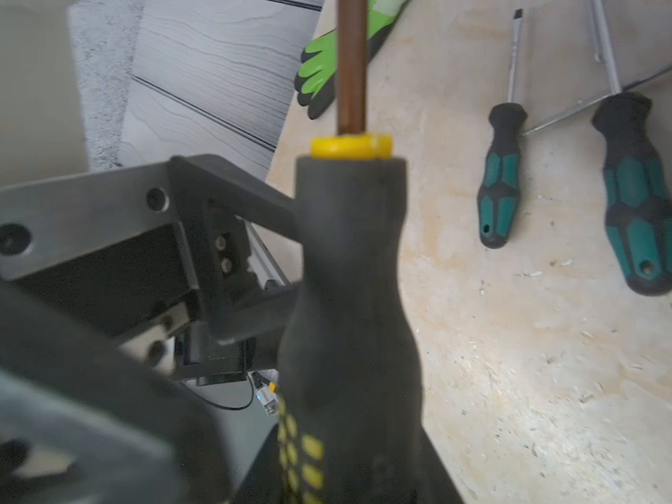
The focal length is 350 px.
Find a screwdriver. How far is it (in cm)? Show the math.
Location: (507, 115)
Edge pixels: (491, 247), (521, 9)
Apparent span = sqrt((521 - 491)^2 + (247 - 9)^2) = 240 px
Physical span: about 18.1 cm
Depth = focal length * physical span / apparent span = 350 * 18.1 / 240 = 26.4 cm
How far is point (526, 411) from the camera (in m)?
0.241
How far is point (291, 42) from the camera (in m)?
0.564
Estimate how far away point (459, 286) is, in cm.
29.3
